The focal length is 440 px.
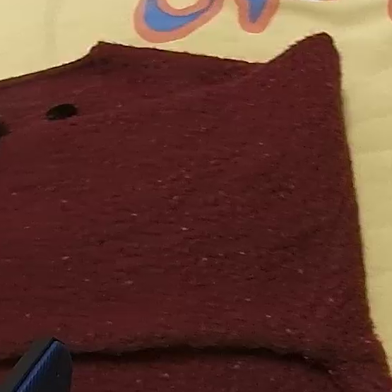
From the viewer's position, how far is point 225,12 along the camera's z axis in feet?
1.043

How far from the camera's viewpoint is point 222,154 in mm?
235

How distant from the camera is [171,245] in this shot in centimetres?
21.7

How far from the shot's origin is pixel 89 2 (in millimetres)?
365

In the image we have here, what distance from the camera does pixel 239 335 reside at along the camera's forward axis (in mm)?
187

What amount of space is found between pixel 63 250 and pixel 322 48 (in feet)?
0.648

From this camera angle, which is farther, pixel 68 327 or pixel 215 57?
pixel 215 57

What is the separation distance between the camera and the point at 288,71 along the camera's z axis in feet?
0.834

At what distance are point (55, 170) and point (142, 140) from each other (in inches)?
2.24

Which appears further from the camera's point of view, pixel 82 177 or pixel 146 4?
pixel 146 4

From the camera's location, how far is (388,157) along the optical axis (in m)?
0.228

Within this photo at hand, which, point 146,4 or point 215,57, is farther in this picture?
point 146,4

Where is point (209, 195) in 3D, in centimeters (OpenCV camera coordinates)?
(0.7, 0.0, 22.6)

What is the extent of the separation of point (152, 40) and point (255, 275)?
0.202 meters

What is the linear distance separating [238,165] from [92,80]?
5.20 inches

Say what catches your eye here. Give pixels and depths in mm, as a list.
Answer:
- dark red knitted sweater [152, 239]: 221 mm

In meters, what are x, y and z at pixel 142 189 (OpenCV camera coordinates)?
(-0.029, -0.004, 0.236)

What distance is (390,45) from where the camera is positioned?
26.9 cm
